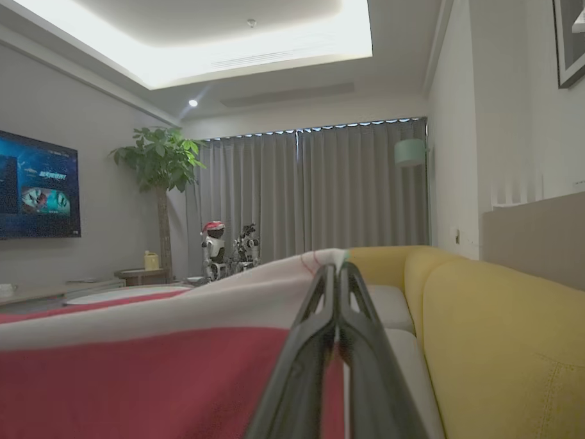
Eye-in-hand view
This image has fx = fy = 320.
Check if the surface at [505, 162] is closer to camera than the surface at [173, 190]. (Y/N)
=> Y
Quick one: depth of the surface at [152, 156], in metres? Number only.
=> 3.37
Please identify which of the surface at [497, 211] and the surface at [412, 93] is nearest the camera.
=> surface at [497, 211]
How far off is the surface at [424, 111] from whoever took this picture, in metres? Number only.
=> 3.50
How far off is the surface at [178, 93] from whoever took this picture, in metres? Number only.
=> 3.72
